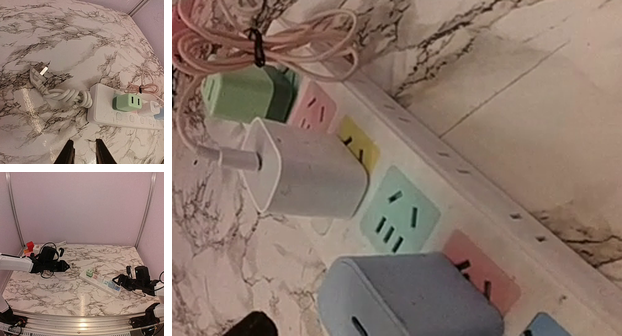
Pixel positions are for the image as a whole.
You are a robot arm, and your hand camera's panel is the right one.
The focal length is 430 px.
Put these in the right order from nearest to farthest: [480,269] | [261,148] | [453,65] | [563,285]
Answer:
[563,285] < [480,269] < [261,148] < [453,65]

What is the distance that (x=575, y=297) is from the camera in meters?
0.11

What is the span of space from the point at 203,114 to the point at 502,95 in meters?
0.39

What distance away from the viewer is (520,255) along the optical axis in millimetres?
127

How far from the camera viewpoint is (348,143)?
0.20 m

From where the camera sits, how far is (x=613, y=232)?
134 mm

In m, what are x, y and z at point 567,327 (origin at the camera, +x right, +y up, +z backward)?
(0.049, -0.049, -0.114)

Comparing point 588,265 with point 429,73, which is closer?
point 588,265

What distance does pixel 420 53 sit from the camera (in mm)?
212

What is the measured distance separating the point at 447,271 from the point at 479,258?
0.038 feet

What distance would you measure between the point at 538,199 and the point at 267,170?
105 millimetres

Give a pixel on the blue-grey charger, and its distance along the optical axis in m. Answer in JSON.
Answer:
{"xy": [414, 318], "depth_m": 0.112}

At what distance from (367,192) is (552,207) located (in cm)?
7.7

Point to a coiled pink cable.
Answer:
(260, 41)

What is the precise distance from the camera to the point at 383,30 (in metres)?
0.24

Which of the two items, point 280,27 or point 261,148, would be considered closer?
point 261,148

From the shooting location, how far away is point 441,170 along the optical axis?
158mm

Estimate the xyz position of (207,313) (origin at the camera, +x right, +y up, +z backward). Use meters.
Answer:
(-0.197, -0.152, -0.397)

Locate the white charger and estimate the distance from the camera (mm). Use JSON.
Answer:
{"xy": [310, 170], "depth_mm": 164}

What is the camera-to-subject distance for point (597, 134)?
14.2 centimetres
